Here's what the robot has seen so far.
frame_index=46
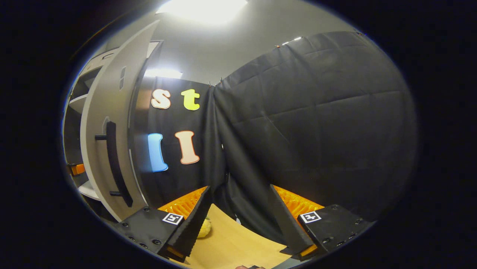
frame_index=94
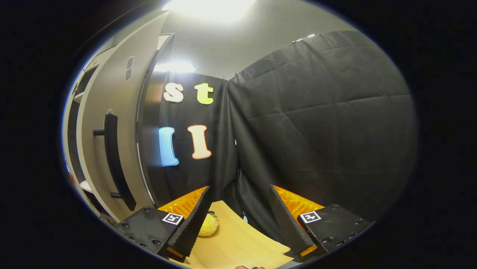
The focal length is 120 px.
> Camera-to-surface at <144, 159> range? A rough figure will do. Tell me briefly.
Roughly 0.24 m from the viewpoint.
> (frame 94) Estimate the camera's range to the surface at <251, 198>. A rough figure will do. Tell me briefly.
Roughly 0.89 m.
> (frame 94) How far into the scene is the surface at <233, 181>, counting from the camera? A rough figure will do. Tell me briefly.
1.00 m, roughly.
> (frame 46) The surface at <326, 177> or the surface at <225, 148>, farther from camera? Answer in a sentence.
The surface at <225, 148>, it's more distant.
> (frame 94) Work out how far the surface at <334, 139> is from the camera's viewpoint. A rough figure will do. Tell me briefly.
Estimated at 0.41 m.
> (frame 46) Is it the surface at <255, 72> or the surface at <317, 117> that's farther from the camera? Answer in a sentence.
The surface at <255, 72>, it's more distant.
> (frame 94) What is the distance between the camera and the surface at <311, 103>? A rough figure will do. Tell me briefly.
Around 0.49 m.
